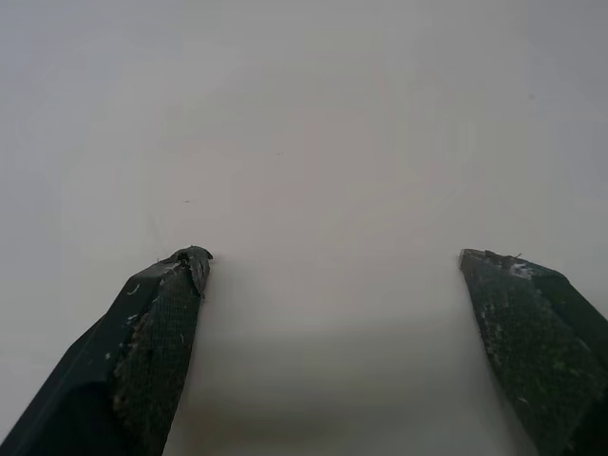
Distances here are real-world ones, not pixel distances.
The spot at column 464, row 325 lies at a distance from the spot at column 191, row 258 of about 70 millimeters.
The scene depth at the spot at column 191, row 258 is 89 millimeters.
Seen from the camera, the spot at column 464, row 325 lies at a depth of 95 millimeters.
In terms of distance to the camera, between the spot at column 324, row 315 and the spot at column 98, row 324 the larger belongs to the spot at column 324, row 315.
